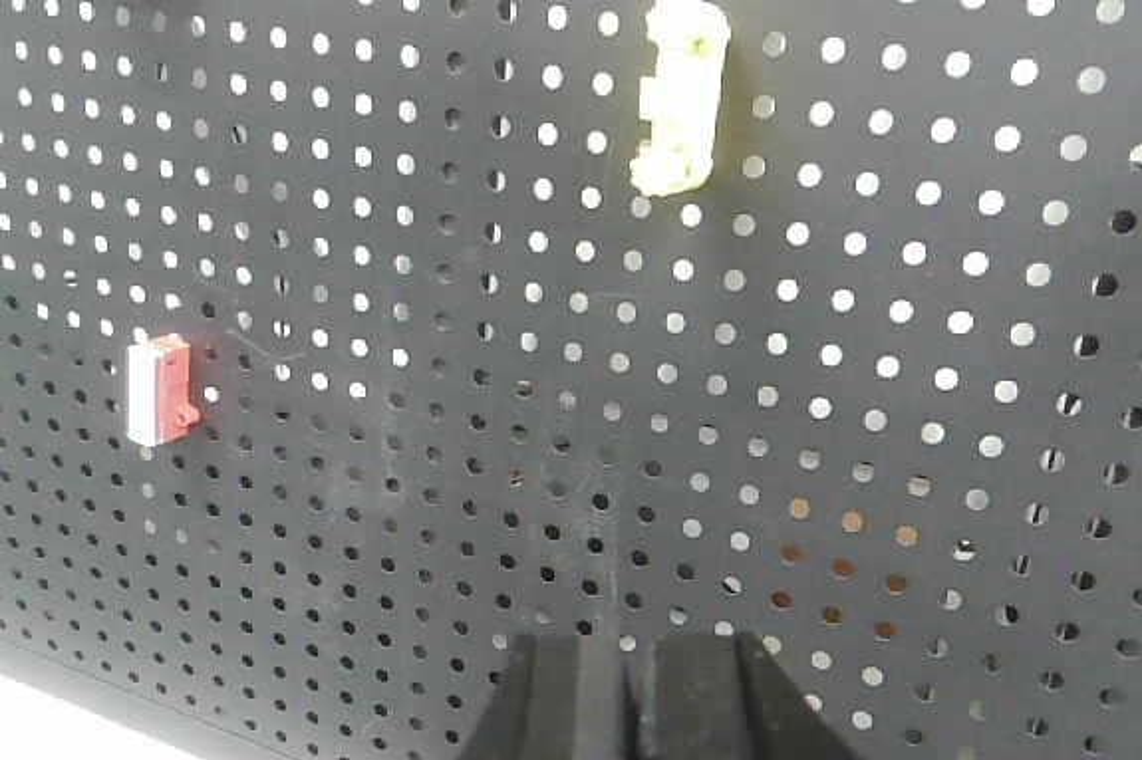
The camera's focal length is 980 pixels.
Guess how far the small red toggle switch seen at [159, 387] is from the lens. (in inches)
14.2 inches
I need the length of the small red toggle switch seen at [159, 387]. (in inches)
1.6 inches
